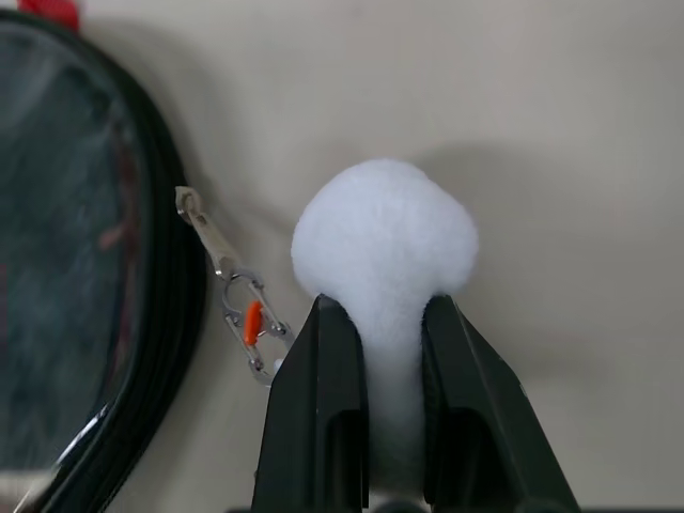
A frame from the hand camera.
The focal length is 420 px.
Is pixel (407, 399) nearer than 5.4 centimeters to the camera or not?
No
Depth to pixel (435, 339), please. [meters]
Around 0.066 meters
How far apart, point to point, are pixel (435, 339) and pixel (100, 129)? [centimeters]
Around 13.2 centimeters
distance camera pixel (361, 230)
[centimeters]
Around 7.6 centimeters
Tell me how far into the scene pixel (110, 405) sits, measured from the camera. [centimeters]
Around 12.0 centimeters
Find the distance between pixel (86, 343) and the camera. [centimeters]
Around 13.1 centimeters
